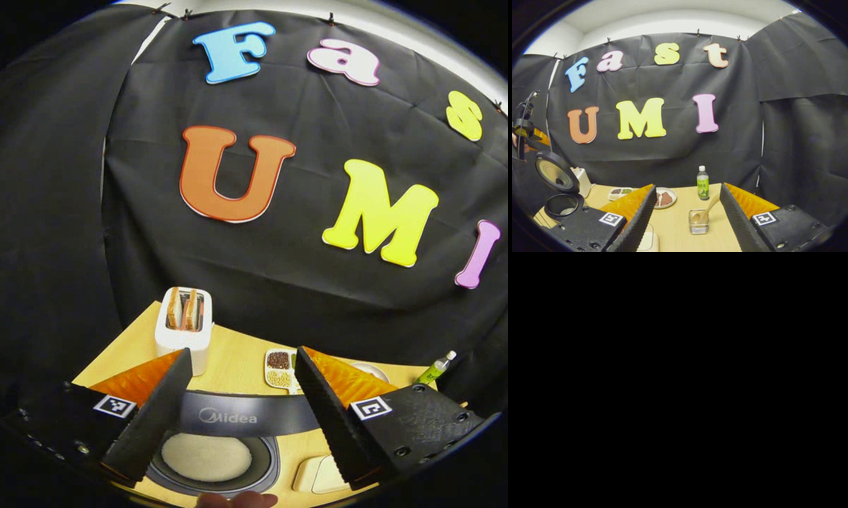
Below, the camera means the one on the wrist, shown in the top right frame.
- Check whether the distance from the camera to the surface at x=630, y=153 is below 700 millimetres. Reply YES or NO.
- NO.
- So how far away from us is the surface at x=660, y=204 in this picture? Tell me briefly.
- About 564 millimetres from the camera.
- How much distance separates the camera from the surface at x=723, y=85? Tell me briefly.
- Around 940 millimetres.
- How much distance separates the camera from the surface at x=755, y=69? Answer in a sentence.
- It's about 916 millimetres away.
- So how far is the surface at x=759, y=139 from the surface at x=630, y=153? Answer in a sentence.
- I'd say 1025 millimetres.
